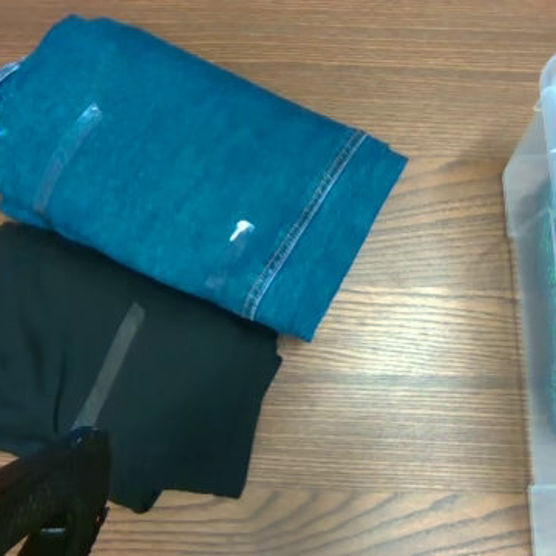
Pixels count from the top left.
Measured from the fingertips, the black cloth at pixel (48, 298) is 0.354 metres away.
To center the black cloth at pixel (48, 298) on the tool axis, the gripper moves 0.224 metres to the left and 0.104 metres down.
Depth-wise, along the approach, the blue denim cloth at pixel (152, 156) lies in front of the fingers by 0.311 metres.
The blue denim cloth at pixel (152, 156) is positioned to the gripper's left.
